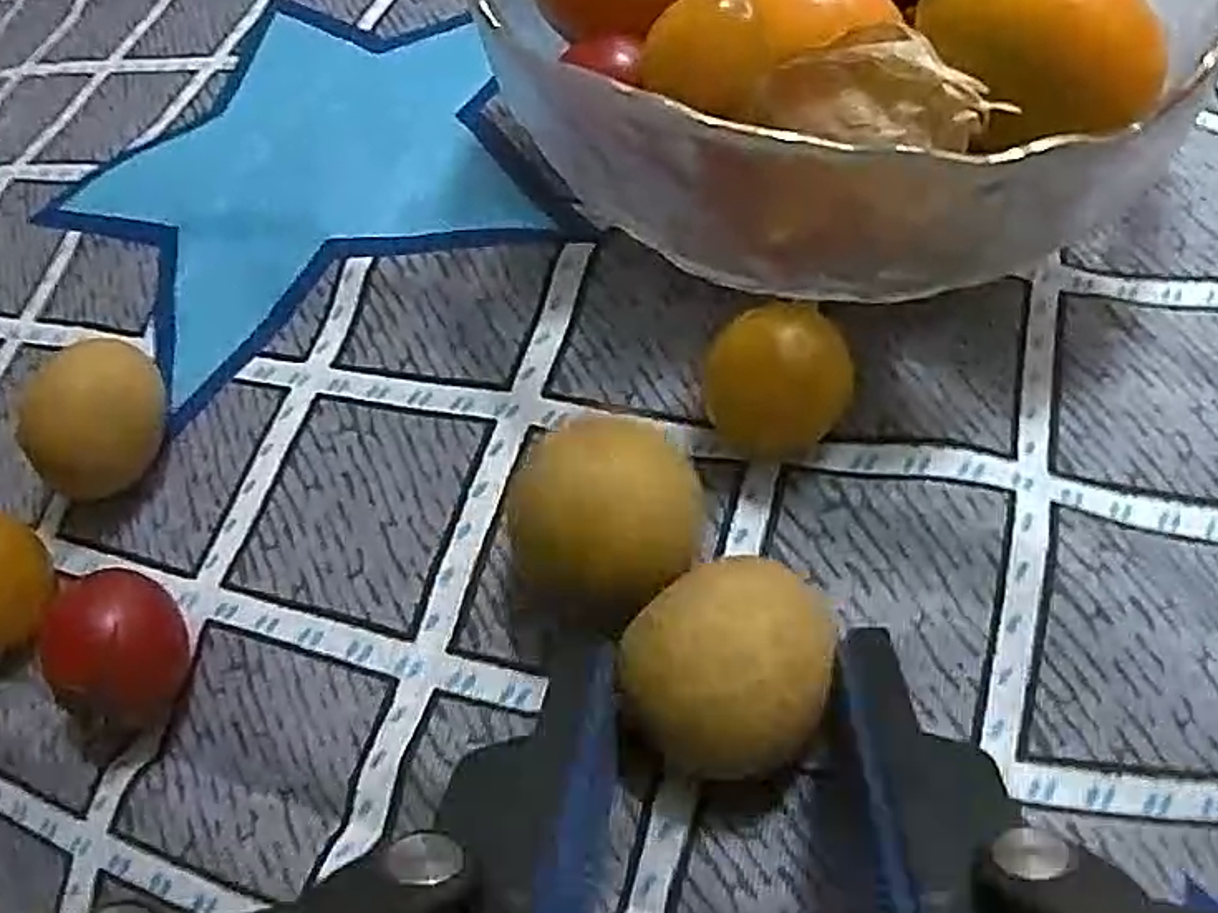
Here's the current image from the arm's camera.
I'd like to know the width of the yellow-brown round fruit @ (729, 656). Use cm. 2.4 cm.
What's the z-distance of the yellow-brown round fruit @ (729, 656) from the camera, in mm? 109 mm.
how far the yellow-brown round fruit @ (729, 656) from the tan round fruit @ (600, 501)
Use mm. 26 mm.
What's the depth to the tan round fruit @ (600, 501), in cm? 12.1 cm.
